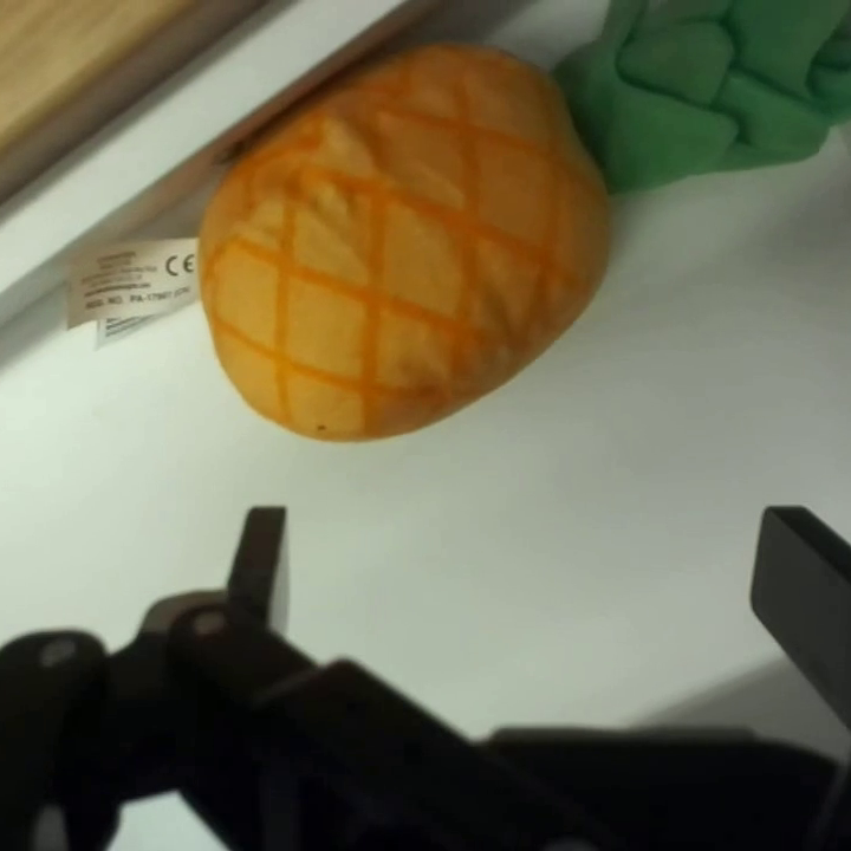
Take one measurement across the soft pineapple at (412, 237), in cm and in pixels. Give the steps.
Physical size ≈ 9.3 cm
Opposite edges: (214, 349), (580, 143)
Apparent size = √((580 − 214)² + (349 − 143)²) = 420 px
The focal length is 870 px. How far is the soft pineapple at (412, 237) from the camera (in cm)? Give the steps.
Depth = focal length × physical size ÷ apparent size = 870 × 9.3 ÷ 420 = 19.3 cm
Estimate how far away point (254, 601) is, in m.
0.126
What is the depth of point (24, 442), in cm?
28.0
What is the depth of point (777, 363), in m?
0.259
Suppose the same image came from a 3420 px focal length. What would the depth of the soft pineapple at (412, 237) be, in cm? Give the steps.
Depth = focal length × physical size ÷ apparent size = 3420 × 9.3 ÷ 420 = 75.7 cm
